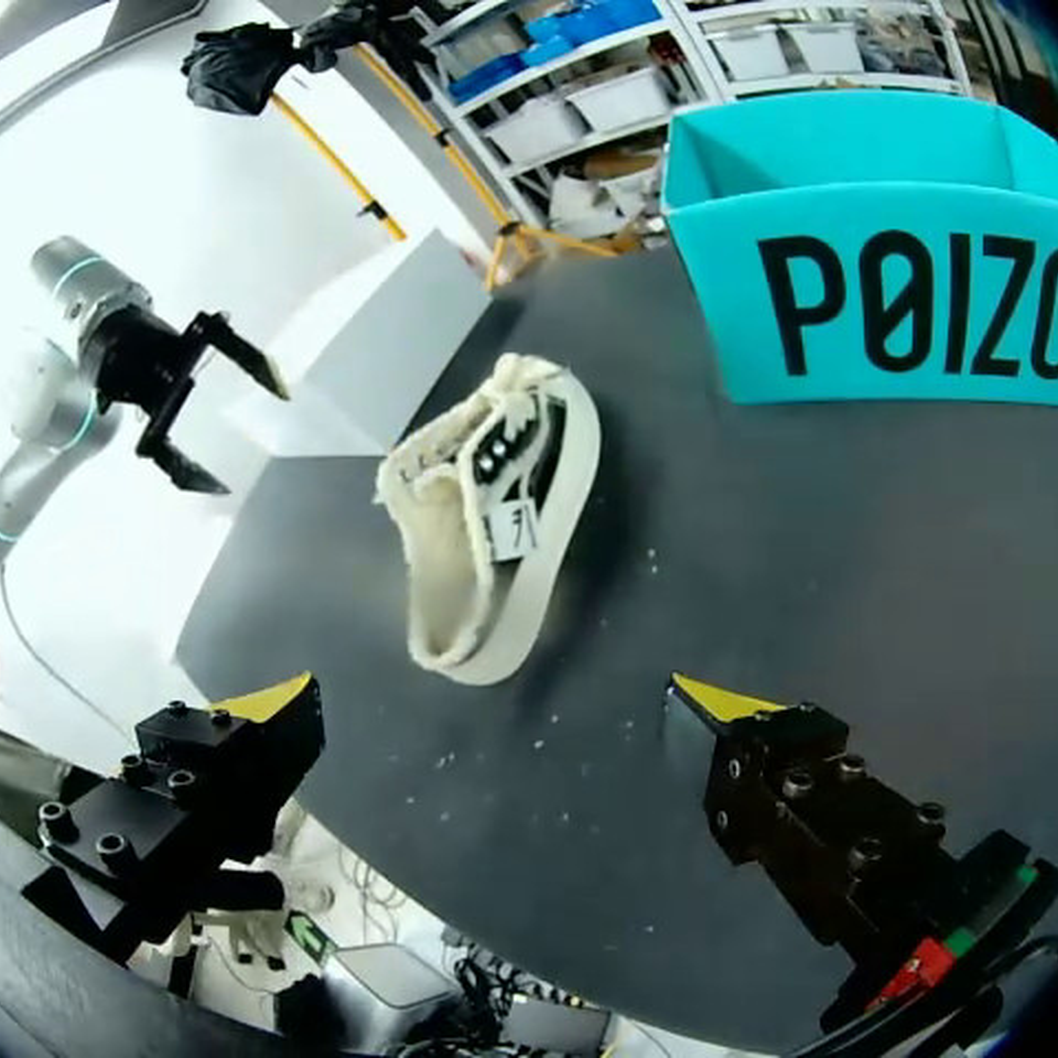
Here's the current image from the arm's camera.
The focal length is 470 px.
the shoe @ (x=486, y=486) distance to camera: 273 mm
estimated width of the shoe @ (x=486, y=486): 134 mm
